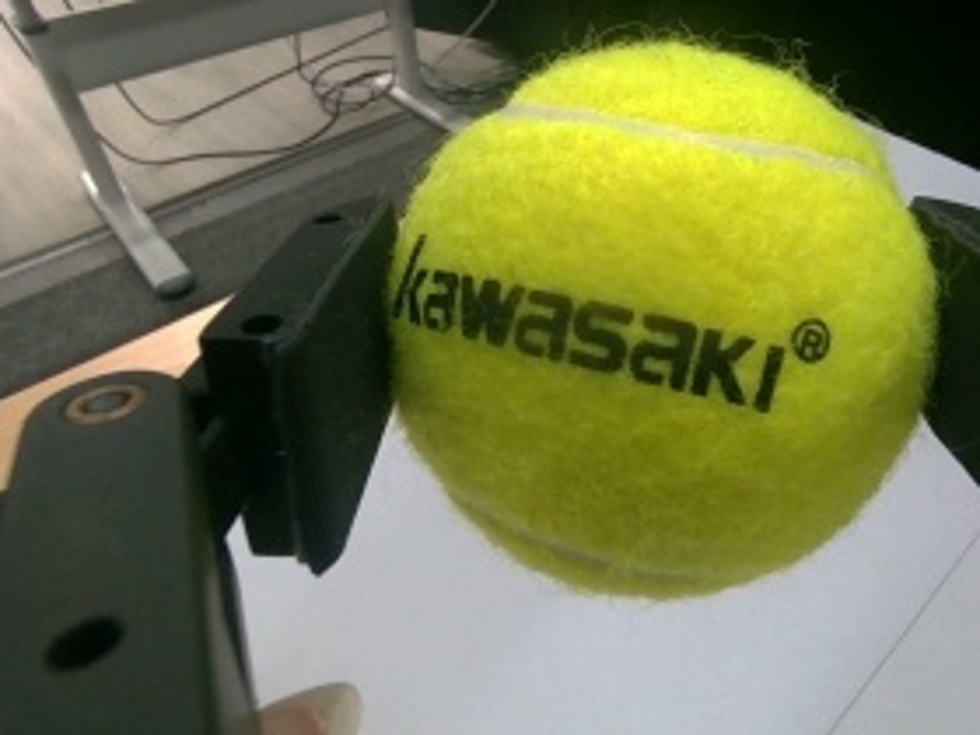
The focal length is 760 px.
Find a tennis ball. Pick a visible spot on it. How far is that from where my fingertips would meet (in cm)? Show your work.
Where the fingertips would meet: pixel (634, 282), depth ~ 10.8 cm
Tennis ball: pixel (666, 288), depth ~ 8.3 cm
Ahead = object depth - fingertip depth = 8.3 - 10.8 = -2.5 cm
Right of the fingertips ~ 0.2 cm
Down from the fingertips ~ 0.2 cm
Straight-line distance = sqrt(ahead**2 + right**2 + down**2) = sqrt((-2.5)**2 + 0.2**2 + 0.2**2) = 2.5 cm
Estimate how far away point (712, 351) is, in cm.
8.4
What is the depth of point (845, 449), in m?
0.089
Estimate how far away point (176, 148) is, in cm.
188.2
